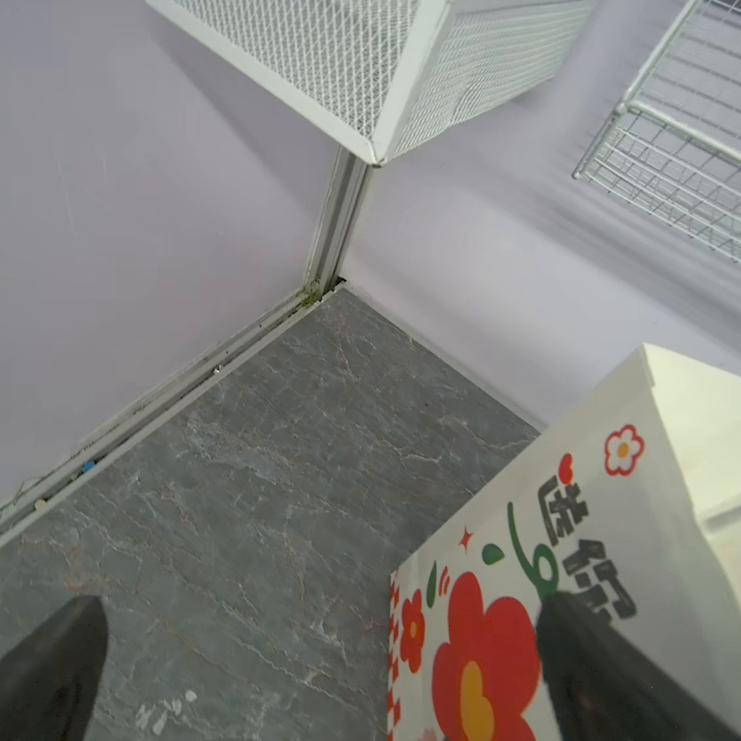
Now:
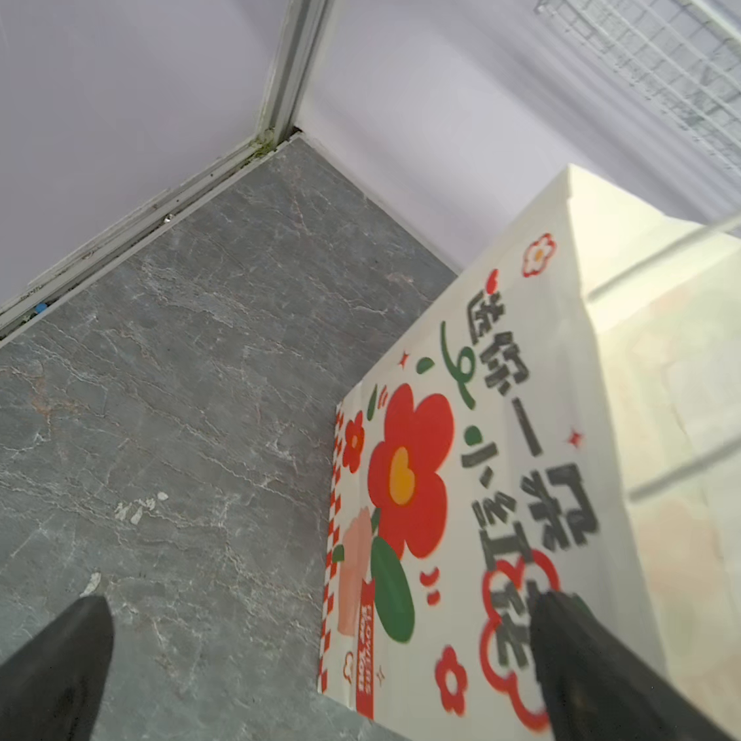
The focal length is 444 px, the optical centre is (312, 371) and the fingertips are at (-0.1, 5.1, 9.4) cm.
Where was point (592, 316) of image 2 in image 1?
[715, 550]
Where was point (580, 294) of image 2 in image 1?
[693, 518]
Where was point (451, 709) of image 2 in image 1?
out of view
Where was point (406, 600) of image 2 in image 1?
out of view
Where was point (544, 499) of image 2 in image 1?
out of view
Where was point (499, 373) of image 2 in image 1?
[592, 595]
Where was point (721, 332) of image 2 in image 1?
out of view
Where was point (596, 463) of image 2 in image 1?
out of view
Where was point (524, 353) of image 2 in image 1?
[623, 576]
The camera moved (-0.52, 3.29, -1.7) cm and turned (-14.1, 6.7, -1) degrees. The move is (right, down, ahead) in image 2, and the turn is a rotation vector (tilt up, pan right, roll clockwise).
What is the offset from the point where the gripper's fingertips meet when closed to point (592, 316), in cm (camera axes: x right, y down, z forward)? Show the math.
Match in image 1: (715, 550)
Lens distortion: small, but non-square pixels can throw off triangulation
Depth ≈ 15.4 cm
Right of the camera = (x − centre x) × depth / focal length = (592 − 312) × 15.4 / 444 = 9.7 cm
Down from the camera = (y − centre y) × depth / focal length = (316 − 371) × 15.4 / 444 = -1.9 cm
From the fingertips = (right, down, depth) − fingertips = (9.7, -1.9, 15.4) − (-0.1, 5.1, 9.4) = (9.8, -7.0, 6.0) cm
If I closed now, would that point be between the fingertips? no
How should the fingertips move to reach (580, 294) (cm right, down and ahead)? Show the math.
Match in image 1: (693, 518)
Lens distortion: small, but non-square pixels can throw off triangulation
Depth ≈ 16.0 cm
Right of the camera ≈ 9.7 cm
Down from the camera ≈ -2.6 cm
From the fingertips = (right, down, depth) − fingertips = (9.7, -2.6, 16.0) − (-0.1, 5.1, 9.4) = (9.8, -7.7, 6.6) cm
If I closed now, would that point be between the fingertips? no
